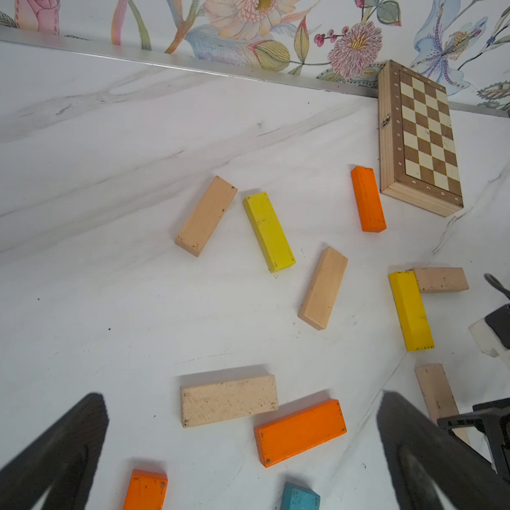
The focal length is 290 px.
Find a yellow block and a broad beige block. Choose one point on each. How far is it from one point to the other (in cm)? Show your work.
Yellow block: at (260, 211), depth: about 33.2 cm
Broad beige block: at (215, 402), depth: about 25.3 cm
Offset across the image: about 17.4 cm
Depth offset = 33.2 - 25.3 = 7.9 cm
Distance = sqrt(offset across the image^2 + depth offset^2) = sqrt(17.4^2 + 7.9^2) = 19.1 cm
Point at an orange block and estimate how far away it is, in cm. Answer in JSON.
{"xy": [300, 431], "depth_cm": 26.7}
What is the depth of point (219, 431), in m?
0.259
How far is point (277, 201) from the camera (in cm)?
36.1
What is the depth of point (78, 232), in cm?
28.0
